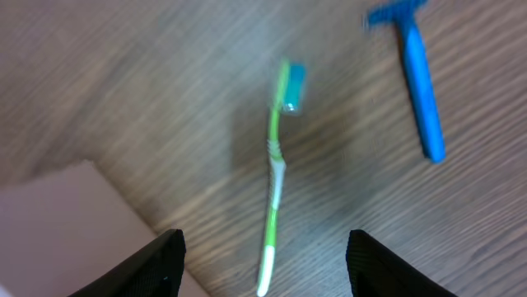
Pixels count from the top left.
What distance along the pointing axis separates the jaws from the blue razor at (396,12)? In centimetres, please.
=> 13.2 centimetres
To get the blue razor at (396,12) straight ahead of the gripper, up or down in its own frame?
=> up
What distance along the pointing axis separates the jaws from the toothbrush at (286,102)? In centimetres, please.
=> 12.1 centimetres
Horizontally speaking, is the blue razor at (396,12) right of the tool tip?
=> yes
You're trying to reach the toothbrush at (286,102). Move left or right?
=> right
